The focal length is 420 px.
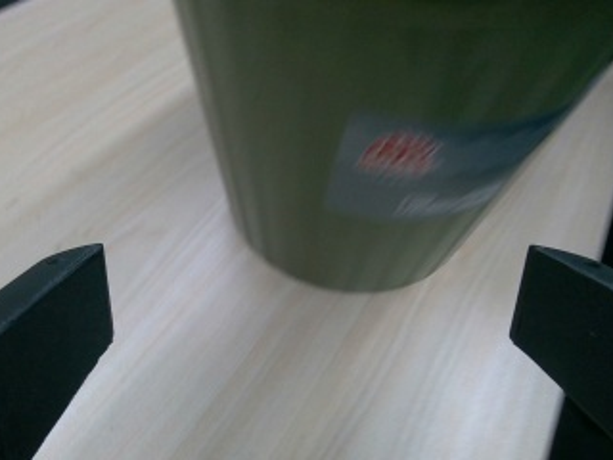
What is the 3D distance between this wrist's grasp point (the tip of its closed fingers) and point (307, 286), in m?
0.14

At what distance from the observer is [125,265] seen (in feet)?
0.83

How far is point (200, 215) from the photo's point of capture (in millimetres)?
278

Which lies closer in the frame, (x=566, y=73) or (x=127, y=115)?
(x=566, y=73)

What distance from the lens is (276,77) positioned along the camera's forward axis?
133 mm

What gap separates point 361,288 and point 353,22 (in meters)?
0.16

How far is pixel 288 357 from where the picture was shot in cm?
22.6

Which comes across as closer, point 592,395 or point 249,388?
point 592,395

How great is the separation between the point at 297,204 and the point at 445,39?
0.313ft

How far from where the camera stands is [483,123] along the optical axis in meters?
0.14

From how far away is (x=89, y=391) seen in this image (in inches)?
8.13

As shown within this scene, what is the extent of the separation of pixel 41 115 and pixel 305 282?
0.878ft

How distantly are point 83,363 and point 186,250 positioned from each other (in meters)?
0.19

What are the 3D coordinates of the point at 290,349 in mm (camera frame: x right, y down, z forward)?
(-9, 66, 229)

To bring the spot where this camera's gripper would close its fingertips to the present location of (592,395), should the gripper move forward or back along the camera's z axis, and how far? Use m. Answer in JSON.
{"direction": "back", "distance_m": 0.038}

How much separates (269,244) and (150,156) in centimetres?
13.7

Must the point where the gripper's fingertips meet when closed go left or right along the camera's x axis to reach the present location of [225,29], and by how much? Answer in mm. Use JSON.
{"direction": "left", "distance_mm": 26}

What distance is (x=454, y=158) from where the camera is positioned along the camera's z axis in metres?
0.15

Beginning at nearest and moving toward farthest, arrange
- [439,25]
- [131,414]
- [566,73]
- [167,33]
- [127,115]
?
[439,25]
[566,73]
[131,414]
[127,115]
[167,33]

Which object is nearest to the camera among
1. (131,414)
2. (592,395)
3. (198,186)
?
(592,395)

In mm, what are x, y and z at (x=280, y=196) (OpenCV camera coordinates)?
(-12, -15, 188)

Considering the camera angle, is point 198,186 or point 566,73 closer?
point 566,73

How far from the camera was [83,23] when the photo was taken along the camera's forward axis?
0.42 metres

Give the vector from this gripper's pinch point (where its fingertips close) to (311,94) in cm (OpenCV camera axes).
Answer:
(0.1, -5.1, 1.9)

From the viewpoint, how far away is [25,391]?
0.06m

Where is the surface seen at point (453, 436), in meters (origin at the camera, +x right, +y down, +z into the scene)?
(0.071, 0.101, 0.208)
